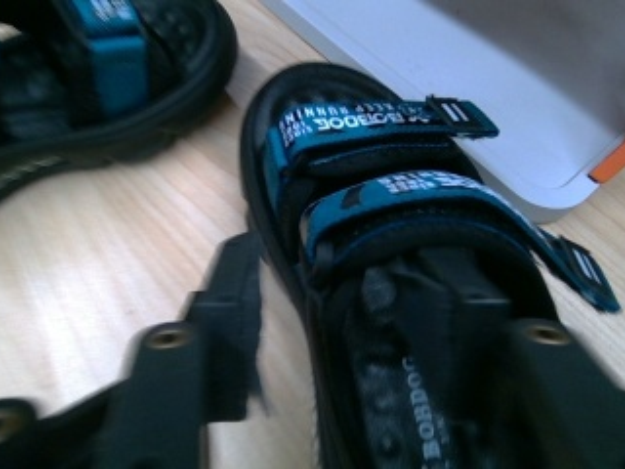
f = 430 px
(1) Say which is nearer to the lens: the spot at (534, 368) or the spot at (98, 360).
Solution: Looking at the spot at (534, 368) and the spot at (98, 360), what sits nearer the lens is the spot at (534, 368).
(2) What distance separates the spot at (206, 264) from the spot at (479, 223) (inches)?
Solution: The straight-line distance between the spot at (206, 264) and the spot at (479, 223) is 5 inches.
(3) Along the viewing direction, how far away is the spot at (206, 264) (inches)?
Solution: The estimated depth of the spot at (206, 264) from the camera is 7 inches.
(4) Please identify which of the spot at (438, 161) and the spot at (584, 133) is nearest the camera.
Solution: Of the spot at (584, 133) and the spot at (438, 161), the one nearer the lens is the spot at (438, 161).
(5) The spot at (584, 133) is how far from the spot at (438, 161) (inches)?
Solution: Straight-line distance, the spot at (438, 161) to the spot at (584, 133): 4 inches.
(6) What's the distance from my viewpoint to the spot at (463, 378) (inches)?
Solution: The spot at (463, 378) appears at a camera distance of 3 inches.
